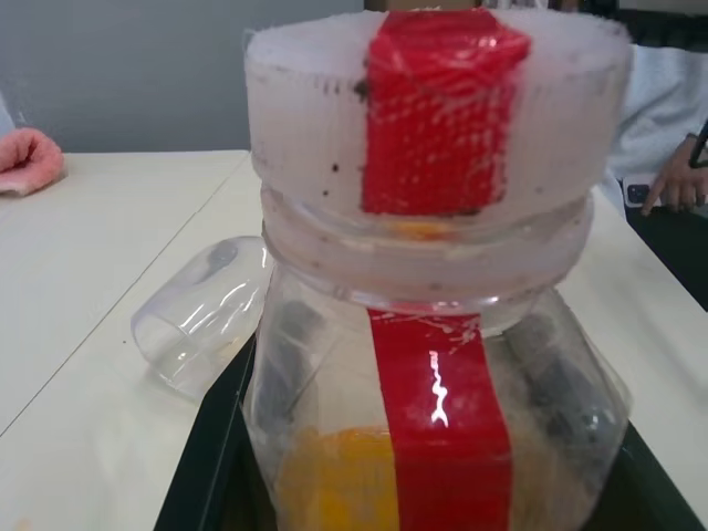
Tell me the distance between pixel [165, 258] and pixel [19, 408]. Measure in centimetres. 16.1 centimetres
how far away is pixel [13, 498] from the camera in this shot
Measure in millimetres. 197 millimetres
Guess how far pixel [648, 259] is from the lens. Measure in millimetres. 333 millimetres
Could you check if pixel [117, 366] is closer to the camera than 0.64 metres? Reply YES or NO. YES
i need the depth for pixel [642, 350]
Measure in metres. 0.254 metres
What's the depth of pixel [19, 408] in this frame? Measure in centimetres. 24.1 centimetres
